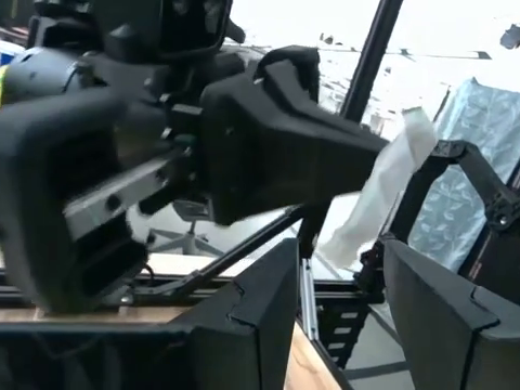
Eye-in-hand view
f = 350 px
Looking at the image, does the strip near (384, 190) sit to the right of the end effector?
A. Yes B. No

A

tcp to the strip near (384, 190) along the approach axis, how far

1.7 centimetres

